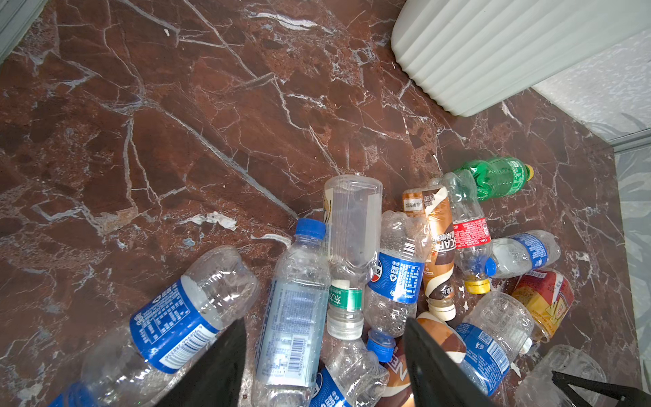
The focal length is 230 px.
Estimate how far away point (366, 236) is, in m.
0.241
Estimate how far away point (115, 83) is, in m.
0.239
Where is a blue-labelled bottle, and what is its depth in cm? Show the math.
Pixel: (288, 349)
Edge pixels: (266, 310), (325, 319)
Size in pixels = √((325 − 266)² + (319 − 310)²) = 60 px
True size ≈ 5.6 cm
Depth = focal length × true size / size in pixels = 230 × 5.6 / 60 = 21.5 cm
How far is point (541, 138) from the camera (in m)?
0.508
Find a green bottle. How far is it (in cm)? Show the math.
Pixel: (500, 174)
Edge pixels: (492, 158), (501, 197)
Size in pixels = √((501 − 492)² + (197 − 158)²) = 40 px
True size ≈ 5.8 cm
Depth = focal length × true size / size in pixels = 230 × 5.8 / 40 = 33.4 cm
